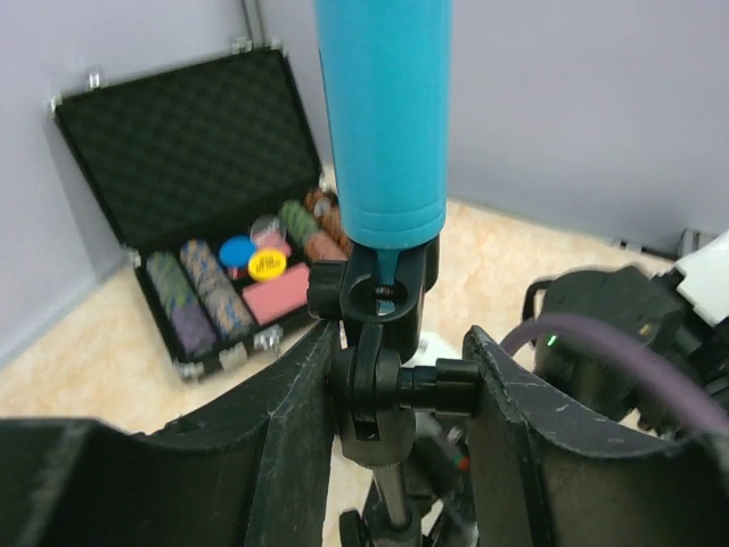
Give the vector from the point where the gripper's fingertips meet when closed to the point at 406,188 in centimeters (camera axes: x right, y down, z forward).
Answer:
(0.0, -4.1, -2.2)

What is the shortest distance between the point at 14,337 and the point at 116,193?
22.2 cm

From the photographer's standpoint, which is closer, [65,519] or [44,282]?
[65,519]

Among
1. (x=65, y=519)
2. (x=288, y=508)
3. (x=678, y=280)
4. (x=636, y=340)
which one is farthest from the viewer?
(x=678, y=280)

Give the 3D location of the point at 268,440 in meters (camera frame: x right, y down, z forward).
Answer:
(-0.014, 0.024, 0.072)

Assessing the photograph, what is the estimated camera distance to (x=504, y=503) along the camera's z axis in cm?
8.3

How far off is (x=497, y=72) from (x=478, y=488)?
668 millimetres

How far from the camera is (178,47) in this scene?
727 millimetres

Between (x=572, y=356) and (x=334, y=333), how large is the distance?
14.7cm

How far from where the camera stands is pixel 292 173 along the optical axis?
0.750 m

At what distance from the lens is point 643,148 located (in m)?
0.636

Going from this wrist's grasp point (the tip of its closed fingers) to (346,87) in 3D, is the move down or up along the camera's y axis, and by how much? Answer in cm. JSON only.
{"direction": "up", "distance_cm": 6.2}

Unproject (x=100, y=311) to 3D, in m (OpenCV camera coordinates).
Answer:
(-0.342, 0.050, 0.662)

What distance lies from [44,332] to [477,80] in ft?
2.187

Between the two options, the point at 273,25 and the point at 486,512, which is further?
the point at 273,25

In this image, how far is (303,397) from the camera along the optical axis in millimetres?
94

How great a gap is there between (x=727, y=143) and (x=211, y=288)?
0.666m

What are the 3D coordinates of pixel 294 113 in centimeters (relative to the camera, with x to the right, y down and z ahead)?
(-10.1, -23.4, 72.7)

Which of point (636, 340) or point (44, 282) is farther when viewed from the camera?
point (44, 282)

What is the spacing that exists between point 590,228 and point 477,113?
253mm

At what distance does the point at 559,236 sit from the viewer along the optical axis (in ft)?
2.311

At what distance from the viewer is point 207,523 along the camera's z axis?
0.057m

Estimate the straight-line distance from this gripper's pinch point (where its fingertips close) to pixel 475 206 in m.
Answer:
0.649

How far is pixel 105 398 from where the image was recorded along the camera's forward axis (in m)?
0.571

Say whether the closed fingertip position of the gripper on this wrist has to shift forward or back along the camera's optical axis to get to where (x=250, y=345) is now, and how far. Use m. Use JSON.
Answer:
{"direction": "forward", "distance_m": 0.422}

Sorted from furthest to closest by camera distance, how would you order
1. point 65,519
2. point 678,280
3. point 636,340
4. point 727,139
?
1. point 727,139
2. point 678,280
3. point 636,340
4. point 65,519

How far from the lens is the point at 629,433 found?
2.72 inches
